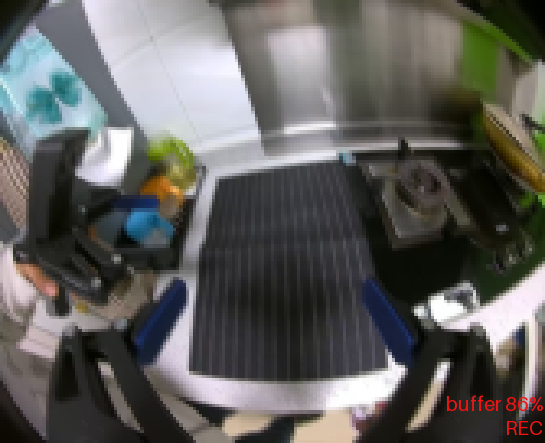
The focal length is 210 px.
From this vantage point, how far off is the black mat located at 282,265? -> 0.336 meters.
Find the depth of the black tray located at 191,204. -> 0.471 meters.
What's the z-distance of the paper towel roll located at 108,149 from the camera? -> 0.241 meters.
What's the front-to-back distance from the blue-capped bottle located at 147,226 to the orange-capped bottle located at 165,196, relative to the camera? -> 0.065 meters.
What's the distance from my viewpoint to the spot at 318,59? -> 0.322 meters.
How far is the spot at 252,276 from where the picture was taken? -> 0.336 meters.
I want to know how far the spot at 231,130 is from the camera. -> 0.465 meters.
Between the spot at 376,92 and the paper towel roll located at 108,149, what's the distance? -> 0.544 meters.
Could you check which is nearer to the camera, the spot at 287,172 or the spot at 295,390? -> The spot at 295,390.
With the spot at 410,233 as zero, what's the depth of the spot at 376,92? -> 0.065 meters.
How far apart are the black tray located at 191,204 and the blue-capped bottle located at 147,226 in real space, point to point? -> 0.141 meters.
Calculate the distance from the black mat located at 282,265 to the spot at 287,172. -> 0.223 meters.
